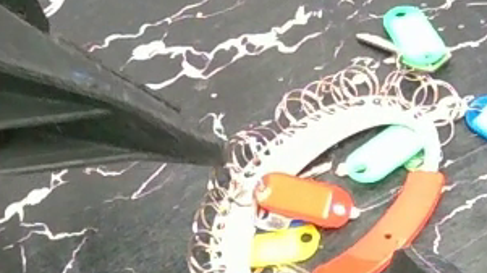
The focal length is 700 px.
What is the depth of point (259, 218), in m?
0.362
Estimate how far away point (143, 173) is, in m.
0.393
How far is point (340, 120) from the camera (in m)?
0.373
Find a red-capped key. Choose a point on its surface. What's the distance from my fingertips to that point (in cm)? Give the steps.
Where the fingertips would meet: at (189, 258), depth ~ 14.9 cm
Red-capped key: at (313, 201), depth ~ 34.1 cm
Ahead = object depth - fingertip depth = 34.1 - 14.9 = 19.2 cm
Right of the fingertips ~ 5.0 cm
Down from the fingertips ~ -0.5 cm
Distance = sqrt(ahead**2 + right**2 + down**2) = sqrt(19.2**2 + 5.0**2 + (-0.5)**2) = 19.8 cm
